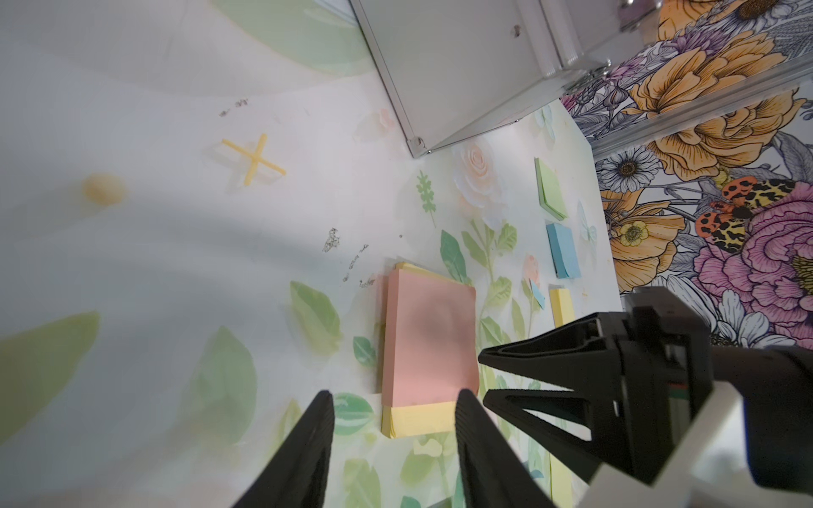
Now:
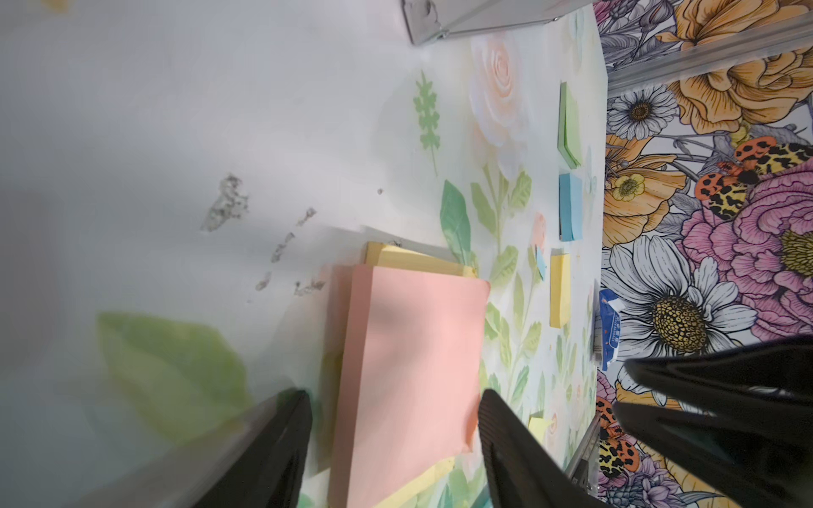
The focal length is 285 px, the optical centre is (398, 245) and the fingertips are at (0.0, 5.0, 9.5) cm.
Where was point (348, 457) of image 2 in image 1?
[391, 380]
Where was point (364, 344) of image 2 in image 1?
[396, 312]
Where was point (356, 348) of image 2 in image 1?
[392, 316]
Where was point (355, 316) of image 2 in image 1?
[391, 299]
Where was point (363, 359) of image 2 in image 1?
[396, 321]
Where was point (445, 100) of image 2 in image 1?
[437, 184]
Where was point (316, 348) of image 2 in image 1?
[371, 318]
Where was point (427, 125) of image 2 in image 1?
[426, 199]
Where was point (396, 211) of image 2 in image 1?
[411, 247]
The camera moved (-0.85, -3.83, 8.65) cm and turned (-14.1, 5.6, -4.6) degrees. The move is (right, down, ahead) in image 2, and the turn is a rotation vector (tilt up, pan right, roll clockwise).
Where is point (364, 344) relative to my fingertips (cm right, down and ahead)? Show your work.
In image 1: (396, 312)
Lens distortion: small
Corrected for the turn = (396, 312) rotated by (14.1, -5.6, 4.6) degrees = (366, 239)
Shift in y = 239 − 344 = -105 px
Pixels from centre = 239 − 245 = -6 px
Depth = (focal length × move down − pixels from centre × move ahead) / shift = (285 × (-3.83) − (-6) × 8.65) / (-105) = (-1091.55 − (-51.9)) / (-105) = -1039.65 / (-105) = 9.9 cm
Right of the camera ≈ -1.2 cm
Down from the camera ≈ 3.2 cm
From the fingertips = (right, down, depth) − fingertips = (-1.2, 3.2, 9.9) − (0.0, 5.0, 9.5) = (-1.2, -1.8, 0.4) cm
Would closing now pinch that exact spot? maybe
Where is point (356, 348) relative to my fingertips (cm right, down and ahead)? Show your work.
In image 1: (392, 316)
Lens distortion: small
Corrected for the turn = (392, 316) rotated by (14.1, -5.6, 4.6) degrees = (362, 243)
Shift in y = 243 − 348 = -105 px
Pixels from centre = 243 − 245 = -2 px
Depth = (focal length × move down − pixels from centre × move ahead) / shift = (285 × (-3.83) − (-2) × 8.65) / (-105) = (-1091.55 − (-17.3)) / (-105) = -1074.25 / (-105) = 10.2 cm
Right of the camera ≈ -1.5 cm
Down from the camera ≈ 3.4 cm
From the fingertips = (right, down, depth) − fingertips = (-1.5, 3.4, 10.2) − (0.0, 5.0, 9.5) = (-1.5, -1.6, 0.7) cm
Would closing now pinch that exact spot? maybe
